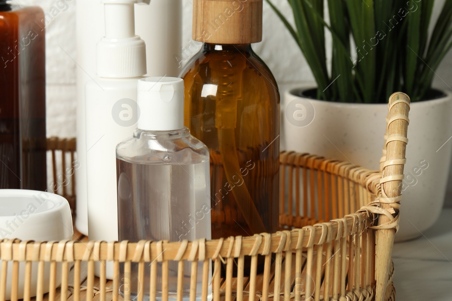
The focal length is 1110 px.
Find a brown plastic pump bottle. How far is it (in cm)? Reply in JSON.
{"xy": [232, 99], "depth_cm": 68.8}
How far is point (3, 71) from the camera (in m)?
0.720
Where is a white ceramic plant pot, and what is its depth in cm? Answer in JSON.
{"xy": [368, 146], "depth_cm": 78.4}
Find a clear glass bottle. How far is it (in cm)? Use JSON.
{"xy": [163, 185], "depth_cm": 63.0}
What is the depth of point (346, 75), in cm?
81.0
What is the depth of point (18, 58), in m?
0.724
